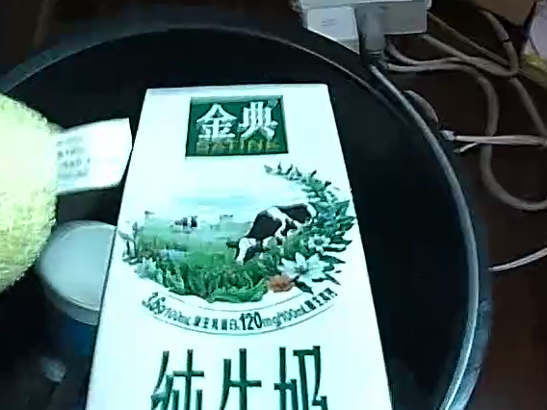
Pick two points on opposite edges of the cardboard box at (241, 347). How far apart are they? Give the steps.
Actual span: about 5.0 cm
Edges: (94, 355), (380, 340)
Span in pixels = sqrt((380 - 94)^2 + (355 - 340)^2) = 286 px
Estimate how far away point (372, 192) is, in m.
0.281
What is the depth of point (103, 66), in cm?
27.5
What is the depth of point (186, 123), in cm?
15.1
